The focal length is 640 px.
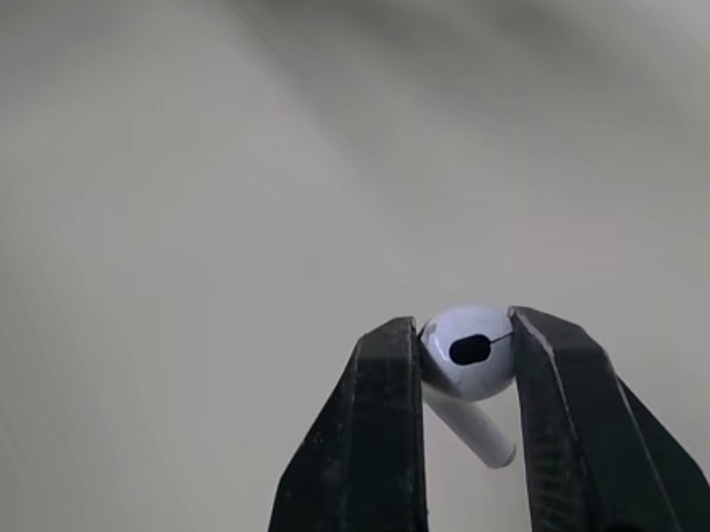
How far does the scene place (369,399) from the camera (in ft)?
0.240

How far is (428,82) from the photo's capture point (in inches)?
9.18

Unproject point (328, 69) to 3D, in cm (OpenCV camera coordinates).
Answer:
(-1.0, -7.5, 24.6)

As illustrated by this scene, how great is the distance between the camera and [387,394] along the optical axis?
74mm

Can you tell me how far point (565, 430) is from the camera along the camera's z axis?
6.8 centimetres

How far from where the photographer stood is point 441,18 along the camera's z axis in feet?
0.806

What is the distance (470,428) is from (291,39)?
19.5cm

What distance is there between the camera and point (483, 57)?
0.765 feet

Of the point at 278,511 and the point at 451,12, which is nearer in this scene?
the point at 278,511

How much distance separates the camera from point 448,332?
0.305ft

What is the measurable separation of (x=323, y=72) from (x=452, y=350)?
0.177 m

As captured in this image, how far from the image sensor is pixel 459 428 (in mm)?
108

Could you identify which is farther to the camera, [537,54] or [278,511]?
[537,54]

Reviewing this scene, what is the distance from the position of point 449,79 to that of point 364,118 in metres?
0.034

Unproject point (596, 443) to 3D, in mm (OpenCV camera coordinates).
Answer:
(25, 18, 64)

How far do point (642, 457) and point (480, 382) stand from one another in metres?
0.031

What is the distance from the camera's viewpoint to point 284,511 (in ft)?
0.214

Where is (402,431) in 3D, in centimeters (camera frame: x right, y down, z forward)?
(0.5, 1.8, 6.8)

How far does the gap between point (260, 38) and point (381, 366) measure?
0.213m

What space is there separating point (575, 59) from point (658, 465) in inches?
7.66
